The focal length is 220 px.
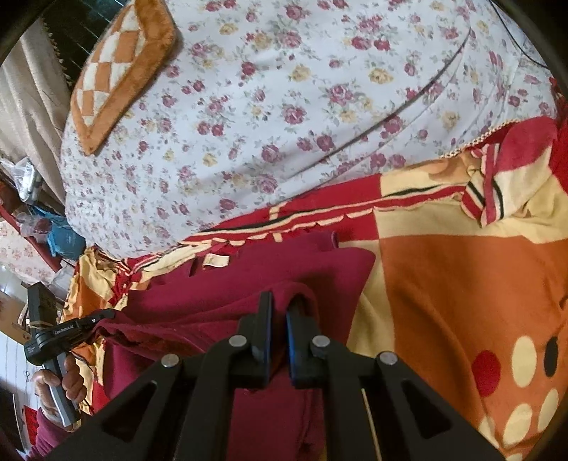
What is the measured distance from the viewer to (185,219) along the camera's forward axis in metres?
0.376

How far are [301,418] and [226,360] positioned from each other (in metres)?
0.097

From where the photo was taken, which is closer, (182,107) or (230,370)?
(230,370)

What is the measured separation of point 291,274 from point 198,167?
0.236 m

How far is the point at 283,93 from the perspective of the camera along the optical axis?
0.229 metres

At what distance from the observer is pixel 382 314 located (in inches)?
5.78

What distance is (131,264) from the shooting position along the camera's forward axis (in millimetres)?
535

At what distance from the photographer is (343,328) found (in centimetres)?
13.5

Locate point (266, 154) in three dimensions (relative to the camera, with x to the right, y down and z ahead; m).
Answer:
(-0.010, -0.109, 0.255)

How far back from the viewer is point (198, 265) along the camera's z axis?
31.9cm

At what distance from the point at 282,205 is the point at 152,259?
0.373 metres

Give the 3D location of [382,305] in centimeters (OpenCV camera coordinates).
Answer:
(8.5, 4.9, 15.1)

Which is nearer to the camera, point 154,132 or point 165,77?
point 165,77

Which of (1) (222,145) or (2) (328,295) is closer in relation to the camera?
(2) (328,295)

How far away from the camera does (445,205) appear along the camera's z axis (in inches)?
6.66

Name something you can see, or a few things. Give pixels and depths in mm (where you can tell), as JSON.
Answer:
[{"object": "maroon garment", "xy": [248, 277], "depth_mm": 208}, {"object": "orange checkered cushion", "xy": [116, 71]}]

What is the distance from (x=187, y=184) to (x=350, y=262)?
0.935 feet

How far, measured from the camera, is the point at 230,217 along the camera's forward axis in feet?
1.146
